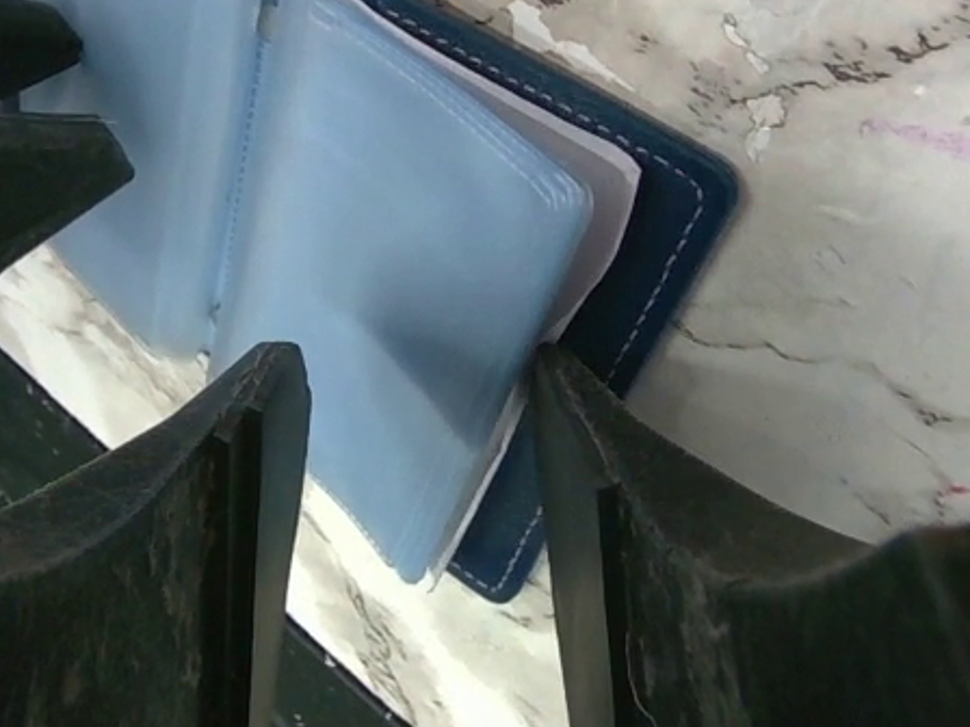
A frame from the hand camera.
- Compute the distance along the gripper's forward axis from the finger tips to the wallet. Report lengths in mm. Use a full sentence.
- The approach-axis offset between the TCP and the wallet is 21 millimetres.
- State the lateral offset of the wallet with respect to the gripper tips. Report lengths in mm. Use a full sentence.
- To be in line with the wallet, the fingertips should slide 10 millimetres to the left.
